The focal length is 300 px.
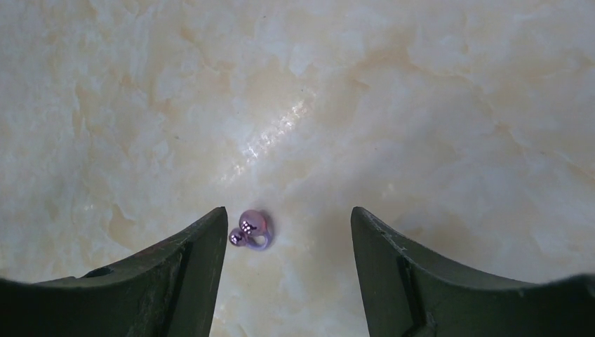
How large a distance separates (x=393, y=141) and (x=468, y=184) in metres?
0.044

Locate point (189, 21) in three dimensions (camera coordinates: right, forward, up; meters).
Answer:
(-0.084, 0.233, 0.115)

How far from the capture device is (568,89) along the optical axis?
0.141m

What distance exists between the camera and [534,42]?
0.482ft

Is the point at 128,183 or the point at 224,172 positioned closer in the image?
the point at 224,172

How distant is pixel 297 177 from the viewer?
195 millimetres

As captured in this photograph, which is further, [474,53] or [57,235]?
[57,235]

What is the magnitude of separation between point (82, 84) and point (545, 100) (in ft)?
1.161

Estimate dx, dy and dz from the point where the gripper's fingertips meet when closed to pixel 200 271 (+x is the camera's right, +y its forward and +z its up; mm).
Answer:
(-29, -46, -14)

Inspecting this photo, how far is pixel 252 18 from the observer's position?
21.0cm

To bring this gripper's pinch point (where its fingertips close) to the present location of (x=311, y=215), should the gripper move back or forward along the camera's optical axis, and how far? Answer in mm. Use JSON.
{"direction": "forward", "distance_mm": 41}

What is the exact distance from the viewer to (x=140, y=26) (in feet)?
0.833

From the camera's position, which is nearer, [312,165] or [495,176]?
[495,176]

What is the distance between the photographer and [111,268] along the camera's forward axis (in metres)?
0.076

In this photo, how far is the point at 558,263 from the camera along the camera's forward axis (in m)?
0.141

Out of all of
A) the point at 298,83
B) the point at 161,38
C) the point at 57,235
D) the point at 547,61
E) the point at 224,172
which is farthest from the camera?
the point at 57,235

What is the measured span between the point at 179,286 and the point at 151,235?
18.3cm

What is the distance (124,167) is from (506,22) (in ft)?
0.933

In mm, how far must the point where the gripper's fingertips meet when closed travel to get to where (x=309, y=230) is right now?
46

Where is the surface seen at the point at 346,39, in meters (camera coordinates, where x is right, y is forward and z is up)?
(0.029, 0.184, 0.080)

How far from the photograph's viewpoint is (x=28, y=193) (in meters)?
0.314

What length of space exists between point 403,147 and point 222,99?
0.129 m

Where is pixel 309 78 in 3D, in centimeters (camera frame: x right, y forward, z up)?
(0.7, 19.3, 5.9)

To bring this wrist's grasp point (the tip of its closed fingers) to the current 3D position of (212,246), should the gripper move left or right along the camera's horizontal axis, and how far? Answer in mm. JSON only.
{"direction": "left", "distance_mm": 29}

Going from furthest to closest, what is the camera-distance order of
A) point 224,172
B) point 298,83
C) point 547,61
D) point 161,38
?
point 161,38 > point 224,172 > point 298,83 > point 547,61

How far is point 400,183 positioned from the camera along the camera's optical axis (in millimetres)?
170

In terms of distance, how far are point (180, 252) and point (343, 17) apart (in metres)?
0.165
